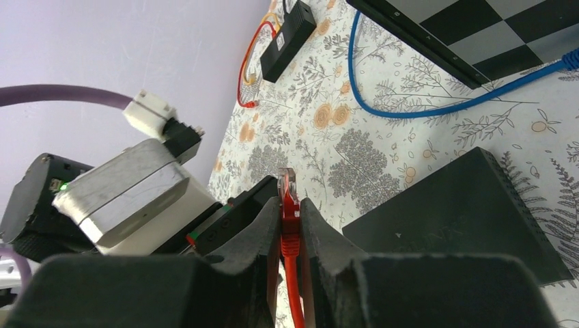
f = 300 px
Is the distance from the camera to the spot at x=48, y=274 smaller than the distance from the camera to the spot at x=414, y=70? Answer: yep
What is the distance between the spot at x=457, y=130 and the spot at x=414, y=70, measured point to point? Roughly is fine. Answer: 90 millimetres
Where along the depth axis is the spot at x=315, y=72, counting from the camera? Roughly is fine. Answer: 478 millimetres
Ranking the spot at x=333, y=40 and the spot at x=96, y=130 by distance from the camera, which comes out farther? Answer: the spot at x=96, y=130
For this image, determine the depth of the spot at x=457, y=130. Roughly is fine. Answer: 264 millimetres
Find the distance between the spot at x=315, y=72 and the spot at x=333, y=40. Roughly is fine. Answer: 55 millimetres
What's the depth to the spot at x=217, y=91? Roughly is fine. Answer: 769 millimetres
